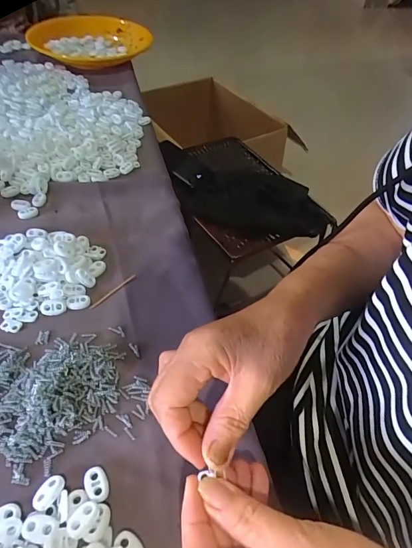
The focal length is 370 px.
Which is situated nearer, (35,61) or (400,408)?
(400,408)

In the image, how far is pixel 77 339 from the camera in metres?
0.334

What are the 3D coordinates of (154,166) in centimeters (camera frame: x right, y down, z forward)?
(-7.2, -15.0, 51.7)

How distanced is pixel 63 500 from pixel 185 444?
0.314 ft

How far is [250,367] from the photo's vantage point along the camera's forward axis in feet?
0.781

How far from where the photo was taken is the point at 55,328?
341 mm

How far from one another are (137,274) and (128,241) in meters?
0.052

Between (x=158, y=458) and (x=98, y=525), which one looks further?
(x=158, y=458)

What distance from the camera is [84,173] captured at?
494 millimetres

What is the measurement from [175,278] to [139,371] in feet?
0.359

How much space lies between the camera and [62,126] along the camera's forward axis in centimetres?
54.4

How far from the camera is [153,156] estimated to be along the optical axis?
0.535 metres

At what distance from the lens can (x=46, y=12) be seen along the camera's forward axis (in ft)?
3.300

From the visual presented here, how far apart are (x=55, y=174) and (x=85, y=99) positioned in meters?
0.207

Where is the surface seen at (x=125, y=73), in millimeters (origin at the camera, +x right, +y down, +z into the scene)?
(-149, -371, 688)

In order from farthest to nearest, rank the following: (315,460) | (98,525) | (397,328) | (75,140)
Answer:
1. (75,140)
2. (315,460)
3. (397,328)
4. (98,525)

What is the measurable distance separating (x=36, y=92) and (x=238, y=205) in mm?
395

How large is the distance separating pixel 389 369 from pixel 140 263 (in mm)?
254

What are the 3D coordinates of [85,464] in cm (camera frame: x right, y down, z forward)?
(-8.7, 13.8, 26.9)

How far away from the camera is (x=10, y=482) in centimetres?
25.7

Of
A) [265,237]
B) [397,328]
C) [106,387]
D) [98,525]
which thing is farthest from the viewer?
[265,237]

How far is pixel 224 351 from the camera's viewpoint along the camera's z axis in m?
0.235

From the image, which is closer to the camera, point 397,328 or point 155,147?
point 397,328
